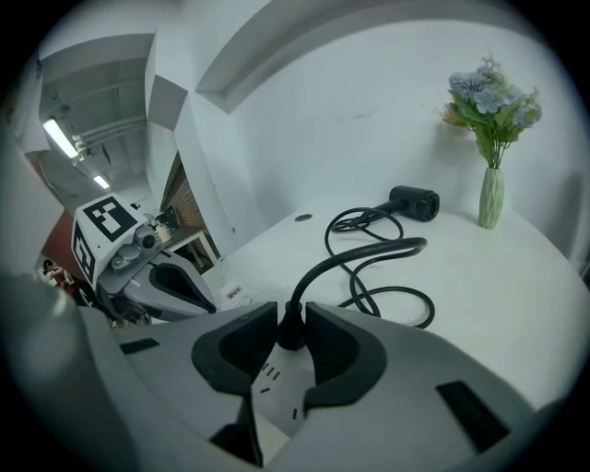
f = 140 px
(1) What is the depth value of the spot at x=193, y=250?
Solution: 2258 mm
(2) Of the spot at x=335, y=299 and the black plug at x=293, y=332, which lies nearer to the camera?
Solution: the black plug at x=293, y=332
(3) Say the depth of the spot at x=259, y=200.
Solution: 738 mm
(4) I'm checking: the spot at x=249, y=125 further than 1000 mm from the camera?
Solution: no
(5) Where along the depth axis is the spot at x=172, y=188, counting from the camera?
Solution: 1840 mm
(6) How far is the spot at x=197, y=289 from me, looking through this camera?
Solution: 147 mm
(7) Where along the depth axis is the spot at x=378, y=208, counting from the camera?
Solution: 292 mm
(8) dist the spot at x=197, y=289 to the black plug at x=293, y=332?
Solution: 130 mm
